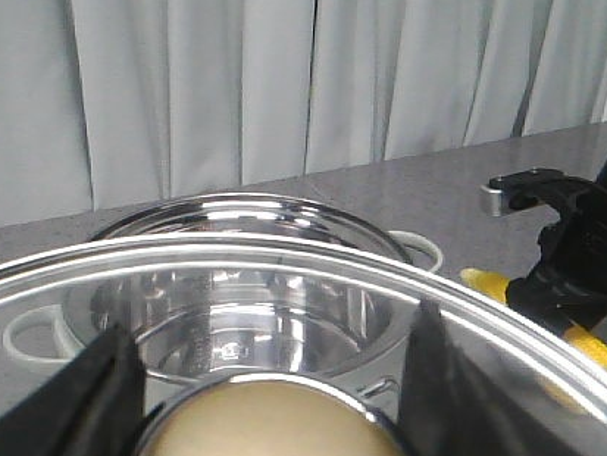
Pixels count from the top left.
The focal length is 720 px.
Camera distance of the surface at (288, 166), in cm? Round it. 95 centimetres
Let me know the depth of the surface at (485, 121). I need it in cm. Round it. 107 centimetres
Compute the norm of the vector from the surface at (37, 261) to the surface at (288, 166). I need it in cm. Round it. 78 centimetres
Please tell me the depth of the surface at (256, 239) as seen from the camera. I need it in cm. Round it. 20 centimetres
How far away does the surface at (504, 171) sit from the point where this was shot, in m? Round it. 1.00 metres
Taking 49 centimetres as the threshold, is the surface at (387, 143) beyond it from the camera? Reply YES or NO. YES
